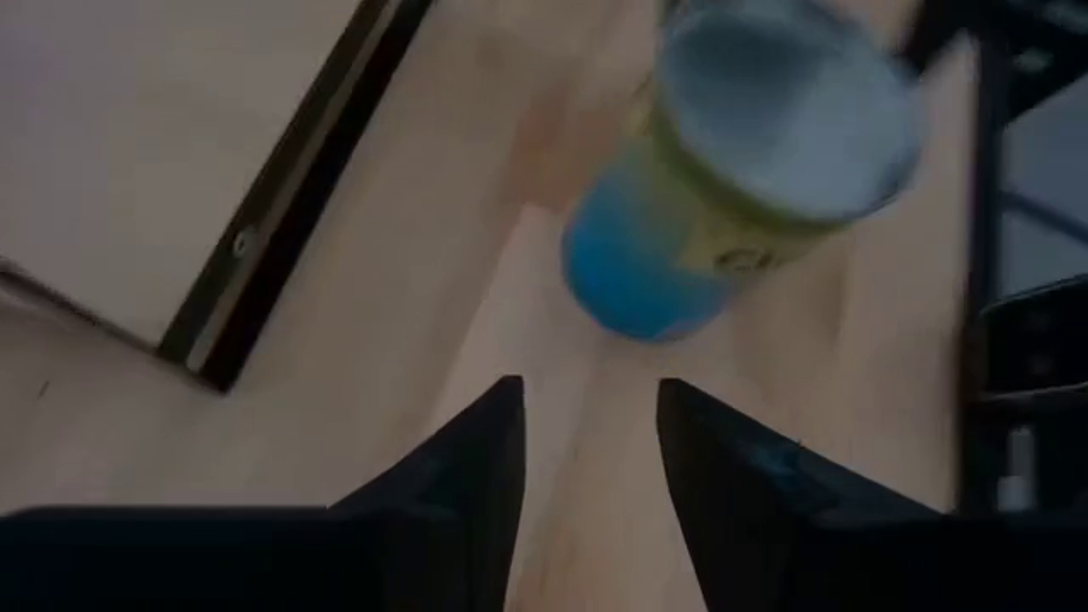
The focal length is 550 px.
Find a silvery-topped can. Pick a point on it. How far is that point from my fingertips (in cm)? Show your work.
Where the fingertips would meet: at (598, 407), depth ≈ 11.0 cm
Silvery-topped can: at (769, 152), depth ≈ 12.2 cm
Forward = object depth - fingertip depth = 12.2 - 11.0 = 1.2 cm
Right of the fingertips ≈ 3.9 cm
Down from the fingertips ≈ -5.4 cm
Straight-line distance = sqrt(forward^2 + right^2 + down^2) = sqrt(1.2^2 + 3.9^2 + (-5.4)^2) = 6.8 cm
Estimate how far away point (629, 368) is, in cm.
20.2
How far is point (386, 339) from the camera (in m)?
0.187
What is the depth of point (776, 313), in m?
0.223
